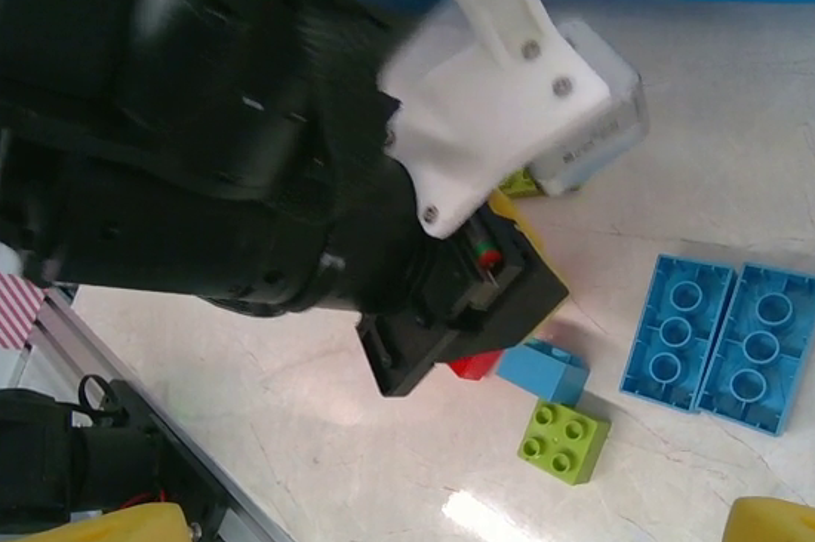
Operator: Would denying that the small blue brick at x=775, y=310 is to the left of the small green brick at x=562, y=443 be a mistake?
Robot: no
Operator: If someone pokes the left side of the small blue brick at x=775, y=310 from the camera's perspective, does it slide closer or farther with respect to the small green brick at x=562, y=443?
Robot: farther
